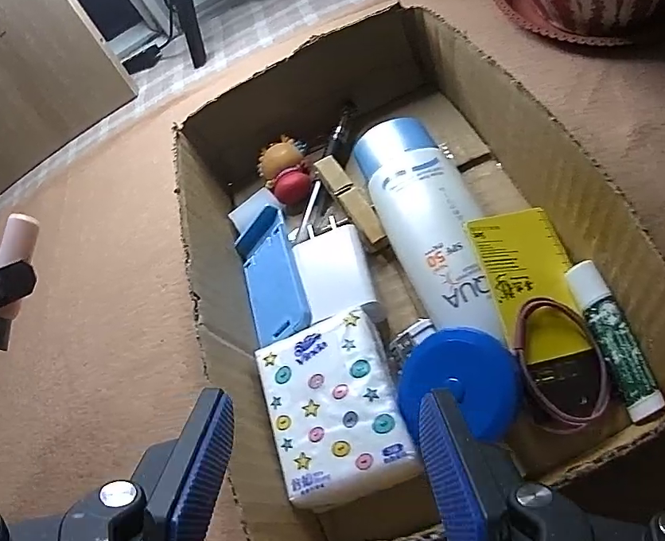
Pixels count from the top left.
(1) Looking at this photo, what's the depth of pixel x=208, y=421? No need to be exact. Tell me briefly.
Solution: Pixel x=208, y=421 sits 10 centimeters from the camera.
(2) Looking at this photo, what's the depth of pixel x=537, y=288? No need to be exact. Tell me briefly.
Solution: Pixel x=537, y=288 sits 20 centimeters from the camera.
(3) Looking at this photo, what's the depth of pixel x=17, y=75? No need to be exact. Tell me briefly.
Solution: Pixel x=17, y=75 sits 42 centimeters from the camera.
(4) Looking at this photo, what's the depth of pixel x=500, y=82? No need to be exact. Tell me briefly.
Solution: Pixel x=500, y=82 sits 21 centimeters from the camera.
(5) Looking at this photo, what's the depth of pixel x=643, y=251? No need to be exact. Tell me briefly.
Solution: Pixel x=643, y=251 sits 15 centimeters from the camera.
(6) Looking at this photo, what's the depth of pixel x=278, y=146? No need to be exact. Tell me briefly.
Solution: Pixel x=278, y=146 sits 29 centimeters from the camera.
